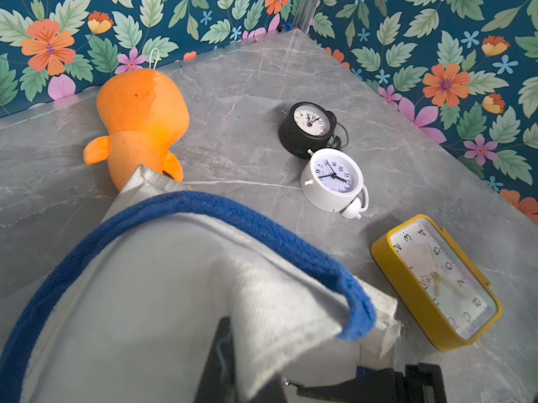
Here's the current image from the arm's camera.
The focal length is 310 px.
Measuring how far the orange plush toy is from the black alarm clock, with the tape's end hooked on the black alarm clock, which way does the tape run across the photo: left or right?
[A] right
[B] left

B

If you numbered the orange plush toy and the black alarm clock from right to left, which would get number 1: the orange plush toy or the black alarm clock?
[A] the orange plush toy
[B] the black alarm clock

B

